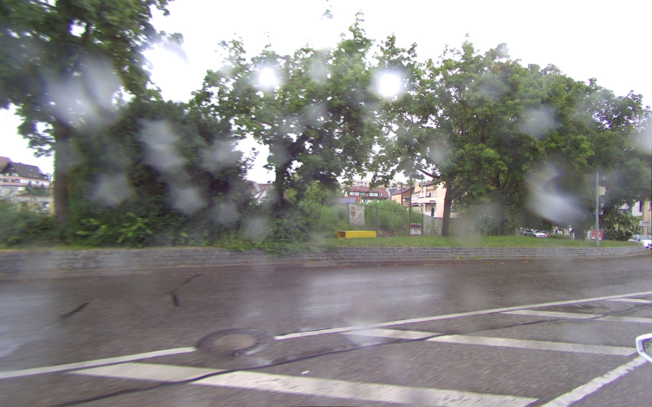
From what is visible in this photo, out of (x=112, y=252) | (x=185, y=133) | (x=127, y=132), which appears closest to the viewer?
(x=112, y=252)

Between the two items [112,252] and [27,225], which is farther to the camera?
[27,225]

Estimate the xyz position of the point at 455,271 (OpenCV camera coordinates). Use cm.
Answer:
(302, 150, 791)

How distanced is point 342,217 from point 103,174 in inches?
520

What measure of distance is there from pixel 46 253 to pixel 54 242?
2.21 metres

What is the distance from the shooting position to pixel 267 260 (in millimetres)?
7999

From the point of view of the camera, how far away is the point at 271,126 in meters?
8.05

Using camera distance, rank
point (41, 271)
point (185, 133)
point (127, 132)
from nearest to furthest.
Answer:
point (41, 271), point (127, 132), point (185, 133)

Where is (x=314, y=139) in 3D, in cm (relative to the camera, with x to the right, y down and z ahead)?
(-38, -175, 921)

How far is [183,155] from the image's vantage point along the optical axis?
7.56 meters

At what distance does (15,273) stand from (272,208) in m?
5.50

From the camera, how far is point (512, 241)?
1243 centimetres

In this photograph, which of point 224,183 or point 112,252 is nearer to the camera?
point 112,252

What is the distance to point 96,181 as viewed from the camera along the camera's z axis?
7.56 meters

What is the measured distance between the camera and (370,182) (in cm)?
1467

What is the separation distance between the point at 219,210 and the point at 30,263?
12.3 feet

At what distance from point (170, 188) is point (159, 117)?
167 cm

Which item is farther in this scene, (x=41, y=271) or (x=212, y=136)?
(x=212, y=136)

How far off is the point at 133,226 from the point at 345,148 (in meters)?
5.72

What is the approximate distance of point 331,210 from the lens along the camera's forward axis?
2037 cm

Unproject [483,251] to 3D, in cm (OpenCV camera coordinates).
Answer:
(509, 143, 1098)

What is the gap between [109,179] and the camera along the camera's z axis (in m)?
7.53

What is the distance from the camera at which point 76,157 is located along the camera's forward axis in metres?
8.09
